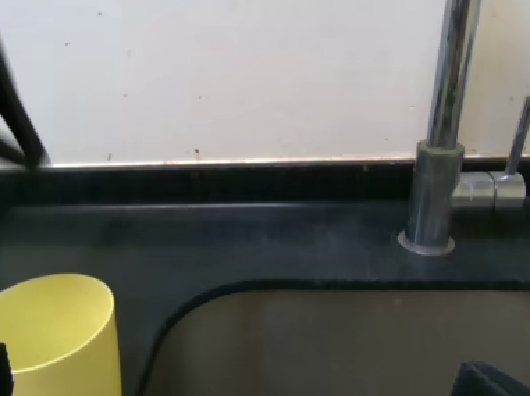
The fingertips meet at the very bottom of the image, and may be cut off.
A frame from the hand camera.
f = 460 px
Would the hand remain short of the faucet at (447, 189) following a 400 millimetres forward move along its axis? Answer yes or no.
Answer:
no
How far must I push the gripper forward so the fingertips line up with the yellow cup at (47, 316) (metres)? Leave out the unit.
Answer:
0.138
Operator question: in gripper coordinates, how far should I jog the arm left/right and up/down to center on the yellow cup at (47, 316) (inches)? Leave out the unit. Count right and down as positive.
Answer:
[-4.4, 4.1]
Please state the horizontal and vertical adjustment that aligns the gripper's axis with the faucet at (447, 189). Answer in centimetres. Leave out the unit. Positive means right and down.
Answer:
[17.4, 8.2]
